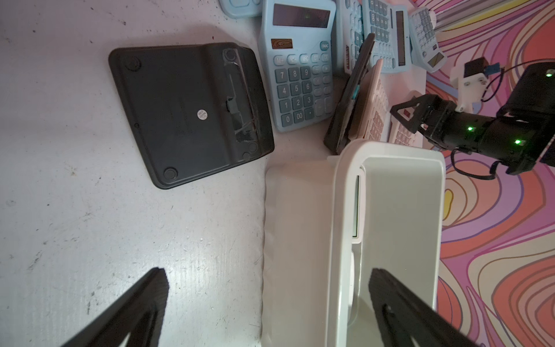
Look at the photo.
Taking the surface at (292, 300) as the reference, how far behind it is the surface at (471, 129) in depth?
13.2cm
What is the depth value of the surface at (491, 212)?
51.4cm
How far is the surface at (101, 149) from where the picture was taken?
16.5cm
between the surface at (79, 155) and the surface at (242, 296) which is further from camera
The surface at (242, 296)
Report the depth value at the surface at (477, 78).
35.0cm
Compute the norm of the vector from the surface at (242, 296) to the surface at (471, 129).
43.8cm
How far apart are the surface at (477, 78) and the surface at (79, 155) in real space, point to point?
57.4cm
